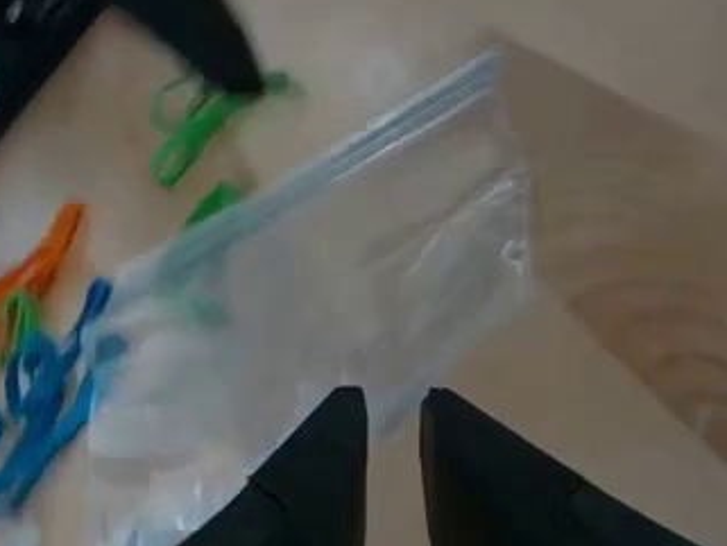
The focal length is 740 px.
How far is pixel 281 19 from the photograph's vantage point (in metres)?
0.301

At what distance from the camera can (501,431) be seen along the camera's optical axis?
0.288 ft

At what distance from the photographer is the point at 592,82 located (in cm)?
17.0

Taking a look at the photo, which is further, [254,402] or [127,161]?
[127,161]

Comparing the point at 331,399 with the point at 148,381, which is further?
the point at 148,381

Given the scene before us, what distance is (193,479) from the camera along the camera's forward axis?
196 millimetres

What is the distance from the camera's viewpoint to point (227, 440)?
0.637ft

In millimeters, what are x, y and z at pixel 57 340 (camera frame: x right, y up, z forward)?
(-125, -28, 294)

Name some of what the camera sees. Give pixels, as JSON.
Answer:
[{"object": "rubber bands", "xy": [26, 377]}, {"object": "clear zip bag", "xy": [354, 266]}]

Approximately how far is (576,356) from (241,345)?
105mm

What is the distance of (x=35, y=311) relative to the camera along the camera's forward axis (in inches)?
12.64

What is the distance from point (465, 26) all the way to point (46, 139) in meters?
0.337

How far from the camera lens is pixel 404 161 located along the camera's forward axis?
0.202 metres

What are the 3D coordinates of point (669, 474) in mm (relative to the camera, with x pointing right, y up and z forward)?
(48, -32, 117)

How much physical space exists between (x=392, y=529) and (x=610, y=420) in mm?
49

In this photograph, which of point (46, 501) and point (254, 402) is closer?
point (254, 402)

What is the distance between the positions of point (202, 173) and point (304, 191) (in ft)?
0.233

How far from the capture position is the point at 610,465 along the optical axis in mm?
124
